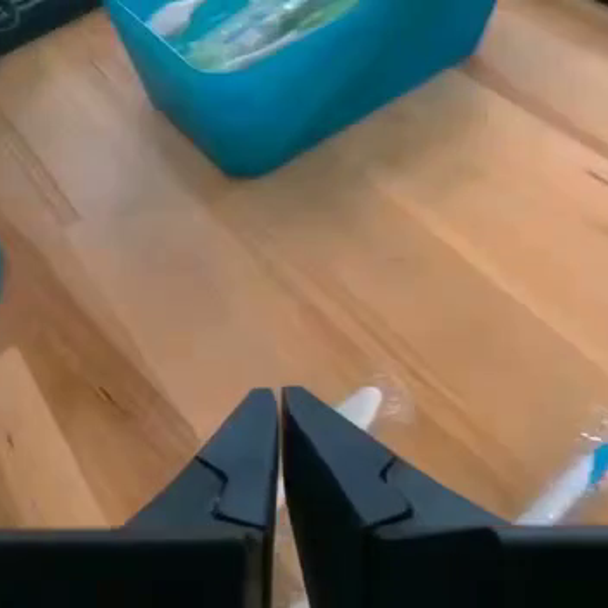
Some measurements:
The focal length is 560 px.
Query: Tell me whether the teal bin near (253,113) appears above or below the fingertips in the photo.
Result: above
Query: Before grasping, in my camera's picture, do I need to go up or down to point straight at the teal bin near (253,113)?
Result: up
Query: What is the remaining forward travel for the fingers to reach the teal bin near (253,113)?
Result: roughly 17 centimeters
